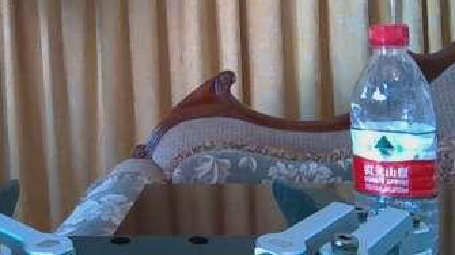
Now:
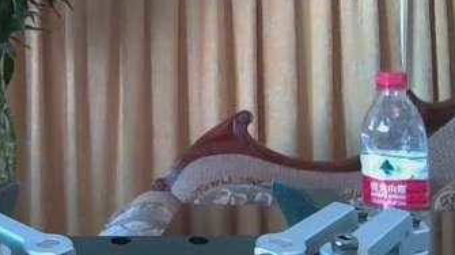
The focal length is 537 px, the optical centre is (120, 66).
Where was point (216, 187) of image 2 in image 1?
[198, 154]
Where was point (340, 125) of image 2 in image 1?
[328, 81]
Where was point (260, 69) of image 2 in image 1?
[243, 26]
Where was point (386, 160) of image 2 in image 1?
[383, 137]
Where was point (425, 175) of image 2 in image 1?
[431, 153]
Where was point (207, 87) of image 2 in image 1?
[188, 47]
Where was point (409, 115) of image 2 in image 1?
[411, 80]
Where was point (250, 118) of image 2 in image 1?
[233, 78]
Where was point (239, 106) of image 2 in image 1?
[222, 65]
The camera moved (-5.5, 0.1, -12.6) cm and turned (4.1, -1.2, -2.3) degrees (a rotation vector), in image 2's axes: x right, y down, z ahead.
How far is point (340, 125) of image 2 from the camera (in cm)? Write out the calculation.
Match in image 1: (328, 81)
Lens distortion: small
Corrected for the turn = (328, 81) rotated by (-4.1, 1.2, 2.3) degrees = (341, 129)
Disparity in y = 129 − 125 = 4 px, too small to triangulate
Depth by eye ≈ 241.5 cm
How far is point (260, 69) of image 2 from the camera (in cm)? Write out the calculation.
Match in image 1: (243, 26)
Lens distortion: small
Corrected for the turn = (243, 26) rotated by (-4.1, 1.2, 2.3) degrees = (255, 70)
Disparity in x = 255 − 260 = -5 px, too small to triangulate
Depth by eye ≈ 250.2 cm
